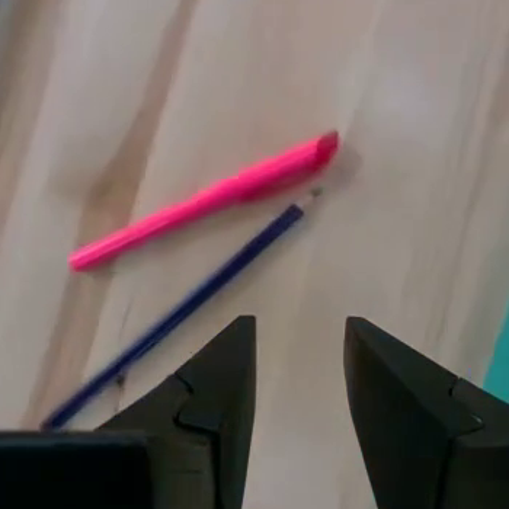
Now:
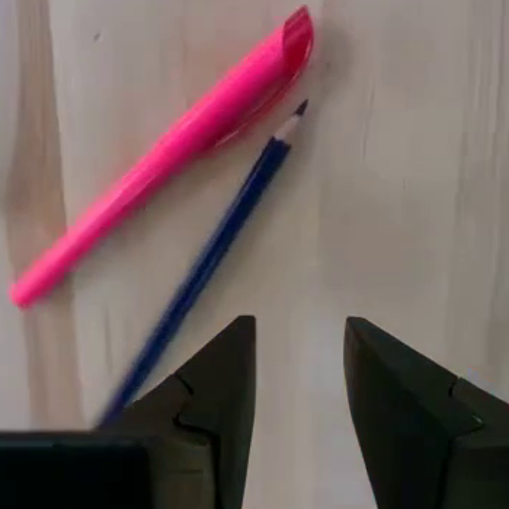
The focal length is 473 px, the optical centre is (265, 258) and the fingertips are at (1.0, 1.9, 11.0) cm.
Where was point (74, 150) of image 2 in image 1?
[155, 174]
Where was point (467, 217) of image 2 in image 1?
[410, 297]
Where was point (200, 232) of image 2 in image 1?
[222, 255]
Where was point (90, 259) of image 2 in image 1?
[133, 253]
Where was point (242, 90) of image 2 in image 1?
[277, 170]
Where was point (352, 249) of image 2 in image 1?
[325, 297]
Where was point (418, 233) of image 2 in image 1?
[373, 299]
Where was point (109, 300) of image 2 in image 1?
[138, 286]
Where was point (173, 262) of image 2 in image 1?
[195, 271]
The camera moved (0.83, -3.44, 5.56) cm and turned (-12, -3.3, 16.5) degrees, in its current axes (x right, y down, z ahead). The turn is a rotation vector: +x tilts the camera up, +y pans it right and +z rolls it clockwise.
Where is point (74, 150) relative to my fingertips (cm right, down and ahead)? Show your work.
Same point in image 1: (155, 174)
Lens distortion: small
With the camera's turn undone = (155, 174) rotated by (12, 3.3, -16.5) degrees = (143, 103)
Parallax in x = 143 - 74 = 69 px
Pixels from centre = 143 - 265 = -122 px
Depth = (focal length · move right - pixels from centre · move ahead) / parallax = (473 · 0.83 - (-122) · 5.56) / 69 = (392.59 - (-678.32)) / 69 = 1070.91 / 69 = 15.5 cm
Right of the camera = (x - centre x) · depth / focal length = (74 - 265) · 15.5 / 473 = -6.3 cm
Down from the camera = (y - centre y) · depth / focal length = (150 - 258) · 15.5 / 473 = -3.5 cm
From the fingertips = (right, down, depth) - fingertips = (-6.3, -3.5, 15.5) - (1.0, 1.9, 11.0) = (-7.3, -5.4, 4.5) cm
Between the fingers? no
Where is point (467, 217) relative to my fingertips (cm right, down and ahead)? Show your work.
Same point in image 1: (410, 297)
Lens distortion: small
With the camera's turn undone = (410, 297) rotated by (12, 3.3, -16.5) degrees = (433, 150)
Parallax in y = 150 - 217 = -67 px
Pixels from centre = 150 - 258 = -108 px
Depth = (focal length · move down - pixels from centre · move ahead) / parallax = (473 · (-3.44) - (-108) · 5.56) / (-67) = (-1627.12 - (-600.48)) / (-67) = -1026.64 / (-67) = 15.3 cm
Right of the camera = (x - centre x) · depth / focal length = (467 - 265) · 15.3 / 473 = 6.5 cm
Down from the camera = (y - centre y) · depth / focal length = (217 - 258) · 15.3 / 473 = -1.3 cm
From the fingertips = (right, down, depth) - fingertips = (6.5, -1.3, 15.3) - (1.0, 1.9, 11.0) = (5.5, -3.2, 4.3) cm
Between the fingers? no
